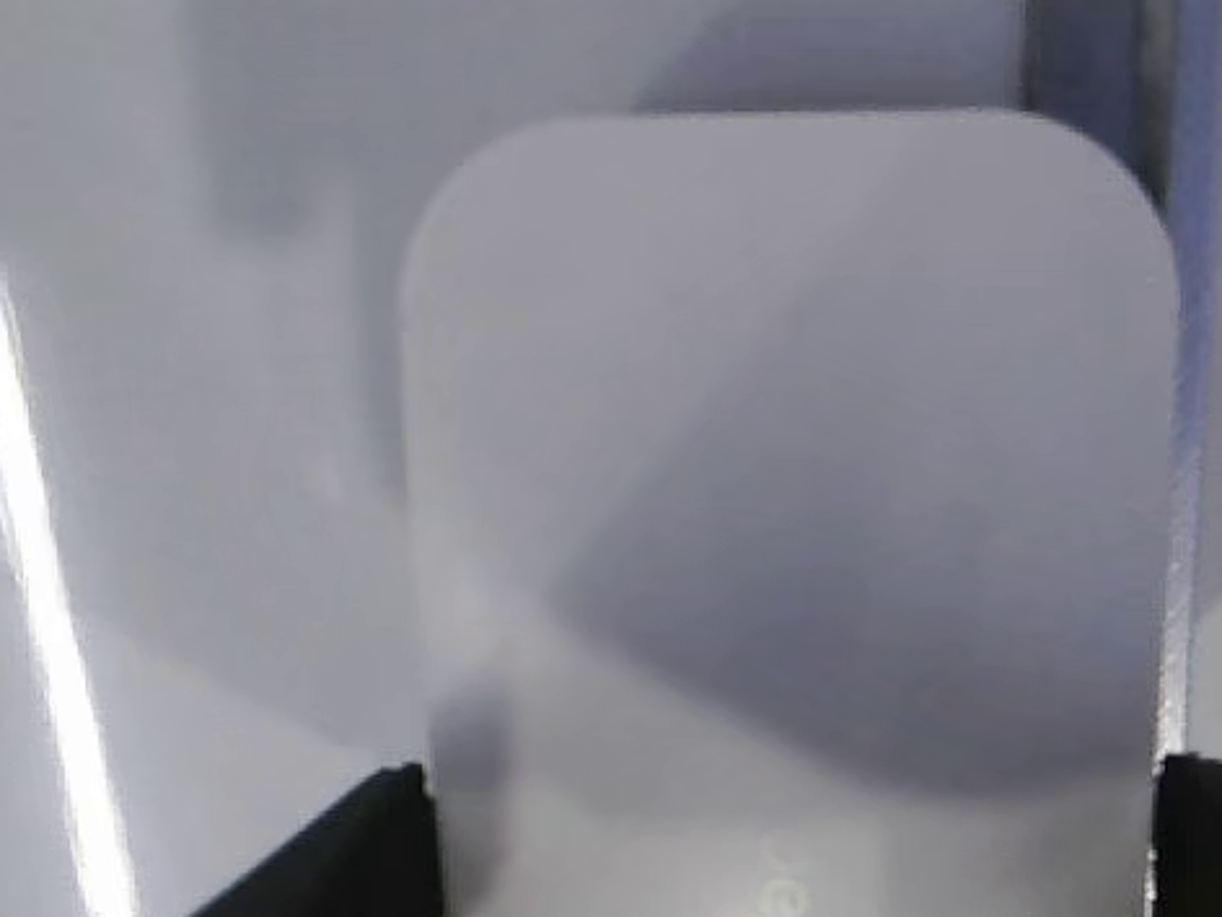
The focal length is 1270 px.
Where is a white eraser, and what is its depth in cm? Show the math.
Pixel: (796, 516)
Endpoints: (433, 677), (1158, 677)
Apparent size = 1158 - 433 = 725 px
True size ≈ 6.2 cm
Distance from the camera = focal length * true size / apparent size = 1270 * 6.2 / 725 = 10.9 cm
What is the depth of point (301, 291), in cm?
13.4
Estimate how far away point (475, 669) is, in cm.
11.0
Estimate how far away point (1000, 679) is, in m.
0.11
